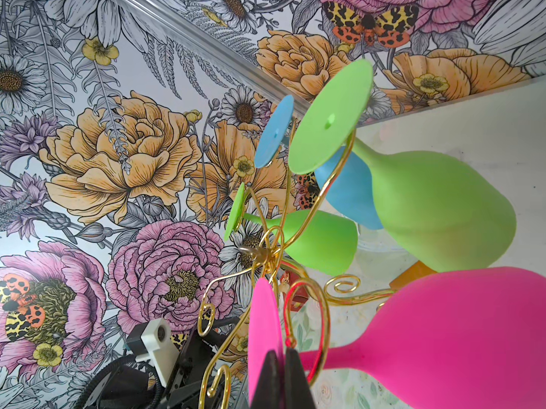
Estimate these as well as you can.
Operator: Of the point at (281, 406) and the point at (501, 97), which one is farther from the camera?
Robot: The point at (501, 97).
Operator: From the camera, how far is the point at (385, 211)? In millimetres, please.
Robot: 193 millimeters.
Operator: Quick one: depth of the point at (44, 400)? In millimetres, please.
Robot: 639 millimeters.
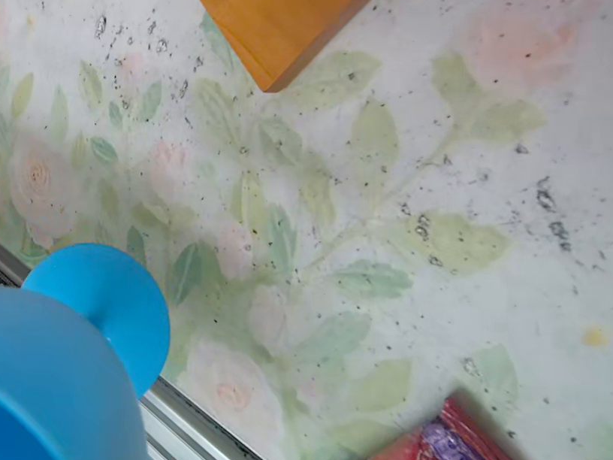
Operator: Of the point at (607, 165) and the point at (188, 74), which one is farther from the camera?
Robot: The point at (188, 74).
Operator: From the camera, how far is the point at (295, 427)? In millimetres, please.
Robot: 357 millimeters.
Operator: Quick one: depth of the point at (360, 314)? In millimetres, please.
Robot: 323 millimeters.
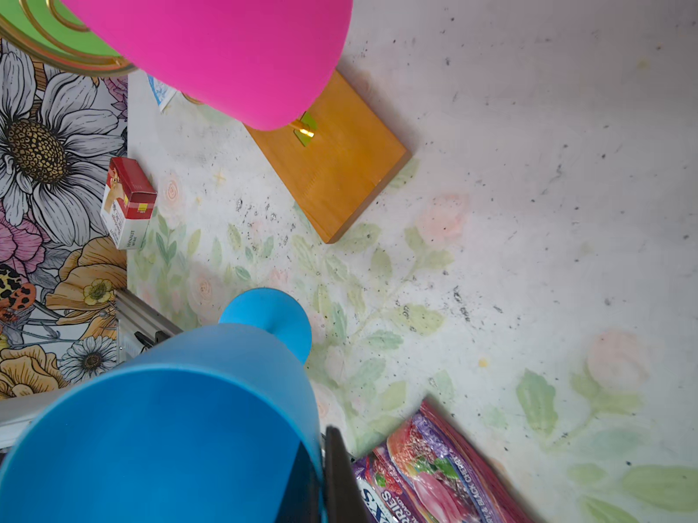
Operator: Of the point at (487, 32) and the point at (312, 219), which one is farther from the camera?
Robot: The point at (312, 219).
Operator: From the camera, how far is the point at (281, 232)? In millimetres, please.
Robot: 383 millimeters.
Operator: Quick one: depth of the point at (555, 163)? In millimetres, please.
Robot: 238 millimeters.
